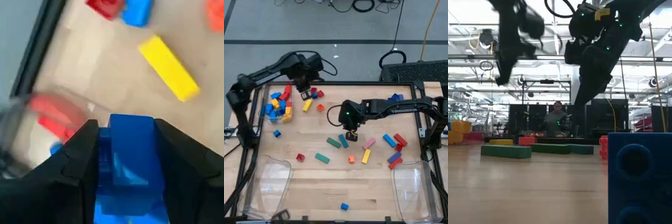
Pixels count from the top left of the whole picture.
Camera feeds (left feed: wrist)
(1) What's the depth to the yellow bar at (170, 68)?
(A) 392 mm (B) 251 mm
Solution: (B) 251 mm
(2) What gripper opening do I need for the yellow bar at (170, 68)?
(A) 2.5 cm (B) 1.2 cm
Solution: (A) 2.5 cm
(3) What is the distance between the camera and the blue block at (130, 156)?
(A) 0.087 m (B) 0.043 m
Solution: (A) 0.087 m
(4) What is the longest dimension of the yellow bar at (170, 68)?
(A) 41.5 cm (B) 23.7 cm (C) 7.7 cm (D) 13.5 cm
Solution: (C) 7.7 cm
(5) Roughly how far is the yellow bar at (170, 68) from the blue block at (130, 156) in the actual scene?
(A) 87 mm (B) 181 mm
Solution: (B) 181 mm
